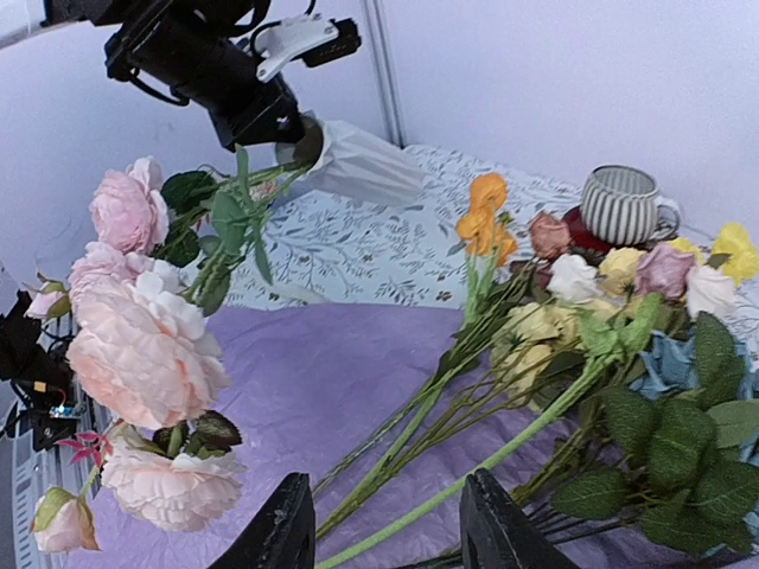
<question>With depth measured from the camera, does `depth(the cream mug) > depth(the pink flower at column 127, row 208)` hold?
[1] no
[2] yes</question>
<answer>[2]</answer>
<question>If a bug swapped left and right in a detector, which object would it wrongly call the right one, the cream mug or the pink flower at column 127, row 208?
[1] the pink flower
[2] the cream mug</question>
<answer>[1]</answer>
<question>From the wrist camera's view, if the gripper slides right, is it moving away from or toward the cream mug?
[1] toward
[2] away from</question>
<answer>[1]</answer>
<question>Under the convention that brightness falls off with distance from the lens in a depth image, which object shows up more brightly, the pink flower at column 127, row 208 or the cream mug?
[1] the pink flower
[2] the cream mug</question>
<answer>[1]</answer>
